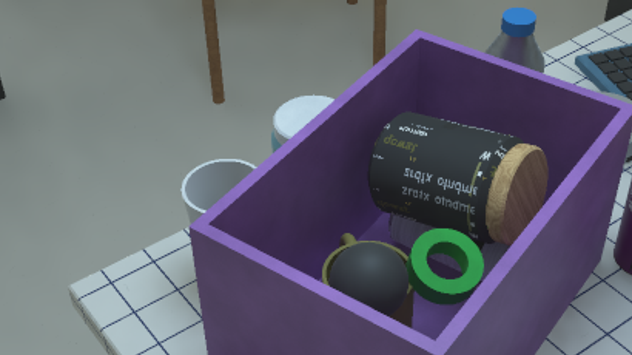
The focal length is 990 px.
What's the camera's distance to the ball at pixel x=372, y=277?
A: 112.9 cm
B: 68.1 cm
B: 68.1 cm
Is the point at x=401, y=88 more distant from the camera than 170 cm?
A: Yes
B: No
B: No
Distance of the point at x=162, y=253 from the lens?
A: 352.3 cm
B: 141.9 cm
C: 90.1 cm
D: 223.6 cm
C: 90.1 cm
Compared with the point at x=583, y=314, is the point at x=265, y=304 closer to the camera?
A: No
B: Yes
B: Yes
